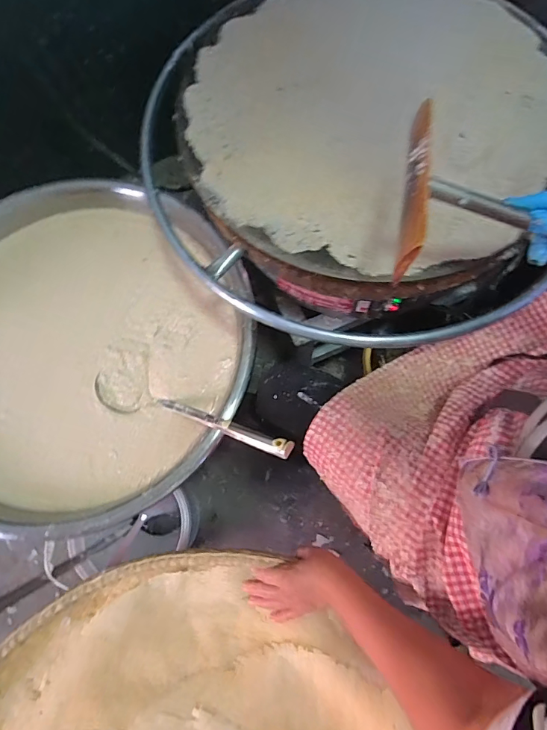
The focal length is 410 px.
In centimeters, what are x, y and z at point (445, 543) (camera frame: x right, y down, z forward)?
(18.8, 19.1, 45.1)

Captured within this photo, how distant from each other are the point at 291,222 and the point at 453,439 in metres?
0.350

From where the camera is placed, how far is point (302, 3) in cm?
65.7

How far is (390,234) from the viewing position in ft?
1.770

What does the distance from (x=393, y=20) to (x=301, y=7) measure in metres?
0.155

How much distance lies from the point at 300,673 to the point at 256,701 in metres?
0.065

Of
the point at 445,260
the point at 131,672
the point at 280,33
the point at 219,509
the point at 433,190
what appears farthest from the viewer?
the point at 219,509

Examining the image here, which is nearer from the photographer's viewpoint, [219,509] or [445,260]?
[445,260]

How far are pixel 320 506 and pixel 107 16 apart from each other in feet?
3.980

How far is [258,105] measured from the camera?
0.613 meters

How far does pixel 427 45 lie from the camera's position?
663mm

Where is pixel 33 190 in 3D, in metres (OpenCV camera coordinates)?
(-0.452, -0.332, 0.789)

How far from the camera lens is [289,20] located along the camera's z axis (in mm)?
653

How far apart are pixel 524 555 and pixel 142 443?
56.9cm

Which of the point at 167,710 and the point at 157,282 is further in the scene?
the point at 157,282

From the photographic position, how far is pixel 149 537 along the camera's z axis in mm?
917

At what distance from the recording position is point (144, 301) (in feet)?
2.500

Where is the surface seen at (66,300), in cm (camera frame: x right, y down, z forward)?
(-38.1, -12.2, 77.9)

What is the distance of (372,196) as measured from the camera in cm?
55.4

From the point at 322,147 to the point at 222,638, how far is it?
2.312 ft

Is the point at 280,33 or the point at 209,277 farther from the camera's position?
the point at 280,33

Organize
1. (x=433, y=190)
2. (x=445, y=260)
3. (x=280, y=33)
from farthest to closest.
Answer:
(x=280, y=33) → (x=445, y=260) → (x=433, y=190)

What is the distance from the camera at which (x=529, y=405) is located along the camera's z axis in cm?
38.4
